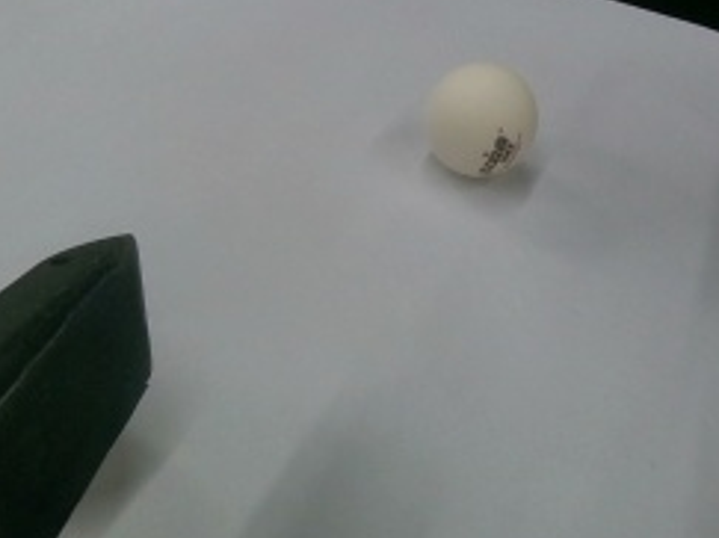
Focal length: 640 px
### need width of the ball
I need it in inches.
The estimated width of the ball is 1.5 inches.

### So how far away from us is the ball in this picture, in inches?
The distance between the camera and the ball comes out to 8.2 inches.

